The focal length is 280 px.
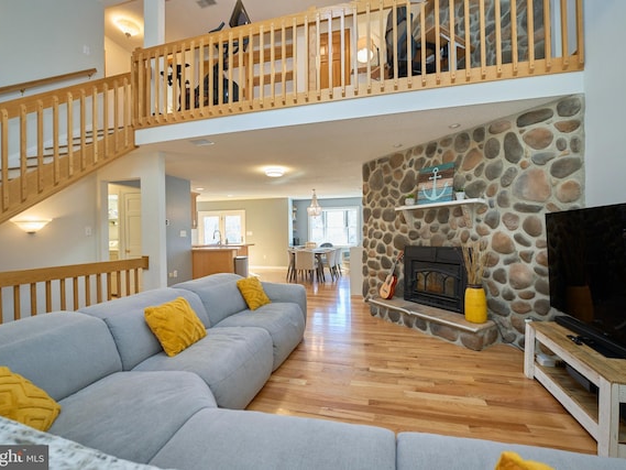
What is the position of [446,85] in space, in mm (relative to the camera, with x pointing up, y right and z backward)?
(1327, 1189, -2402)

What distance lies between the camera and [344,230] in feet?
30.9

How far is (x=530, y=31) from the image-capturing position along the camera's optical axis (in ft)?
7.27

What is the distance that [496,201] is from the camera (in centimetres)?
277

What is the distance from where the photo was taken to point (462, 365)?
237 centimetres

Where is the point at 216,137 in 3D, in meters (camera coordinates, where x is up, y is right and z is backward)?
(1.13, -1.10, -3.24)

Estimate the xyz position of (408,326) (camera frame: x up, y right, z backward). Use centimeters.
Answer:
(-112, 119, -335)

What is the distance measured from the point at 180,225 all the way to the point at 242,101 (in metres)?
3.36

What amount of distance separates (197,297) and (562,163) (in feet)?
11.3

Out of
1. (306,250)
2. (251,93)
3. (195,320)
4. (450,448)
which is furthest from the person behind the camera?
(306,250)

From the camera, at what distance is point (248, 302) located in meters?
2.88

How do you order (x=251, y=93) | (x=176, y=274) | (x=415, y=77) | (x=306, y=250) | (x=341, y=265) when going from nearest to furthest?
(x=415, y=77) < (x=251, y=93) < (x=176, y=274) < (x=306, y=250) < (x=341, y=265)

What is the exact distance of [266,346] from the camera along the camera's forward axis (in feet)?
6.98

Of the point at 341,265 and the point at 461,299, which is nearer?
the point at 461,299

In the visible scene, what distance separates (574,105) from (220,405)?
3.55 meters

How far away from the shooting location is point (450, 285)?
3.24m

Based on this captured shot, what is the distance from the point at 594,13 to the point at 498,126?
38.0 inches

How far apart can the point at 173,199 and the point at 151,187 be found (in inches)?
63.2

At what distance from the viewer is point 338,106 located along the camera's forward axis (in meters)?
2.71

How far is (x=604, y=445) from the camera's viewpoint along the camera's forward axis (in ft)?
4.38

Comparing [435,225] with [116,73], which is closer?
[435,225]

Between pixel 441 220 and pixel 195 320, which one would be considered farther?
pixel 441 220

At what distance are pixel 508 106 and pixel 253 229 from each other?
7.91 meters
